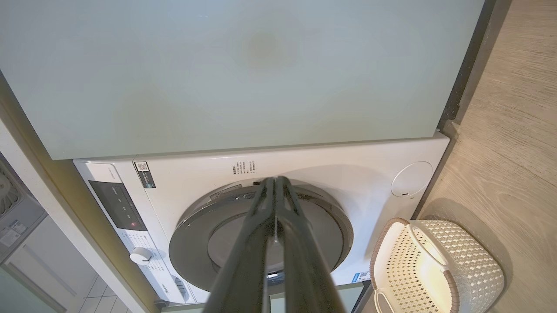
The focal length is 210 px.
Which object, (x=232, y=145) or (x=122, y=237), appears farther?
(x=122, y=237)

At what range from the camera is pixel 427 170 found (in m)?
0.502

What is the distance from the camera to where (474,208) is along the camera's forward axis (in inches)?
17.31

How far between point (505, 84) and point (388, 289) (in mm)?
570

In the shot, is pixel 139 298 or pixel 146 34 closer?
pixel 146 34

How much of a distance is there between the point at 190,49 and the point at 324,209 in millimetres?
395

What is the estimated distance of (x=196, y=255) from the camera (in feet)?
1.719

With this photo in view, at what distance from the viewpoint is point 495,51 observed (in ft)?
1.247

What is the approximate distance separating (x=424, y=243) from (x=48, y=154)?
75.1 centimetres

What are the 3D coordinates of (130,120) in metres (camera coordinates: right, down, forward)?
(-0.242, -0.062, 0.344)

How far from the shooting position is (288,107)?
0.372 m

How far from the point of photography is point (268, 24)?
30.4 centimetres

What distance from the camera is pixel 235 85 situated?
1.120ft

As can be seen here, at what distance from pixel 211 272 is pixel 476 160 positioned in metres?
0.707

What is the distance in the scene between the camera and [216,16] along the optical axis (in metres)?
0.290

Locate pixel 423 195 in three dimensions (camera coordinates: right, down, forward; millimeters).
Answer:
(399, 102, 561)

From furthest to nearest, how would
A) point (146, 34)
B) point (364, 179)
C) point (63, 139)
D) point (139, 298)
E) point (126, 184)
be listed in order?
point (139, 298) → point (364, 179) → point (126, 184) → point (63, 139) → point (146, 34)

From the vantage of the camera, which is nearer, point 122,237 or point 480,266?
point 480,266

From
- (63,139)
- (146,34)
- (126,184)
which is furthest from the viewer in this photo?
(126,184)

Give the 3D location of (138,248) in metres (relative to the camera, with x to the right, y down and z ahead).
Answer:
(-0.344, 0.227, 0.517)

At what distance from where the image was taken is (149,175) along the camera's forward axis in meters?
0.403

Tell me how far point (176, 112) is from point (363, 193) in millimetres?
440

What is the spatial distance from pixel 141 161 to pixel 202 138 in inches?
4.82
